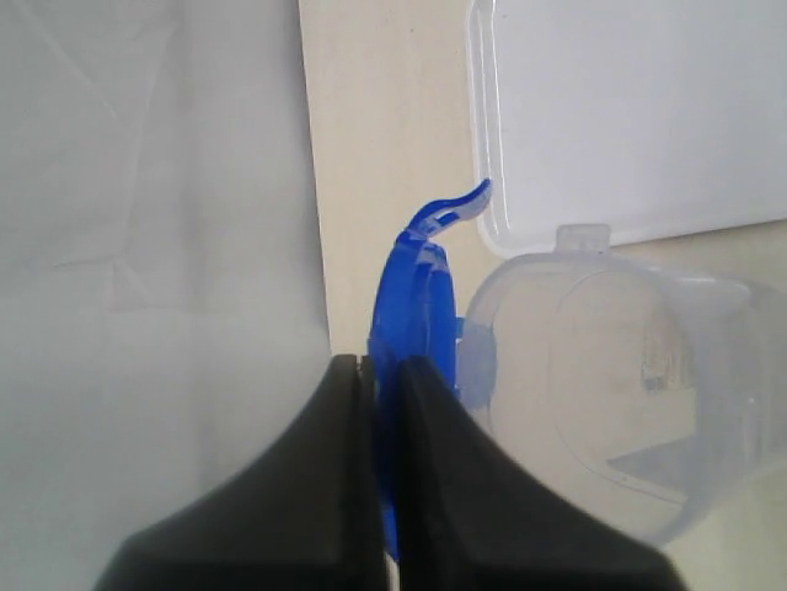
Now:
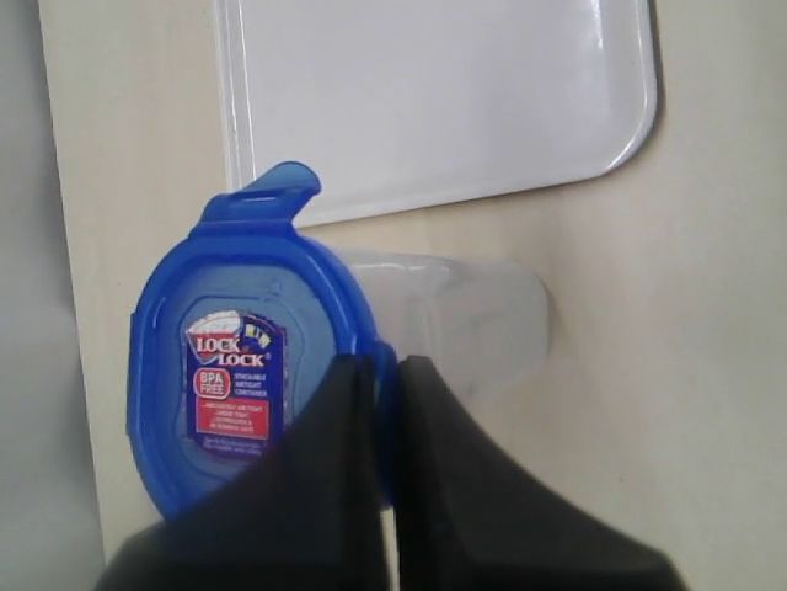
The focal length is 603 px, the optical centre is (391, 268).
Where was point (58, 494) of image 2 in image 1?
hidden
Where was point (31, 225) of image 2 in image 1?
[296, 256]
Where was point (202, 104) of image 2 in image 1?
[453, 140]
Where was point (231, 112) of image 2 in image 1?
[483, 146]
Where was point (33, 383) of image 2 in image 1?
[294, 396]
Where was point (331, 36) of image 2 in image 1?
[594, 62]
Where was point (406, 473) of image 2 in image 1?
on the gripper
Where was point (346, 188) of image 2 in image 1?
[607, 217]
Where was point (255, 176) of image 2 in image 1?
[505, 207]
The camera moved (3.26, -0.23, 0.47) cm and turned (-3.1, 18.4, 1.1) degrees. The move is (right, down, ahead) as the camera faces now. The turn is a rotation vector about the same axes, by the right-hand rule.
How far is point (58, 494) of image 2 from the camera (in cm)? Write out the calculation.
Match in image 1: hidden, so can't triangulate
Depth ≈ 48.3 cm
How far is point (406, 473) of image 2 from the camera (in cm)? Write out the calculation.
Match in image 1: it moves with the camera, so can't triangulate
Depth ≈ 8.2 cm
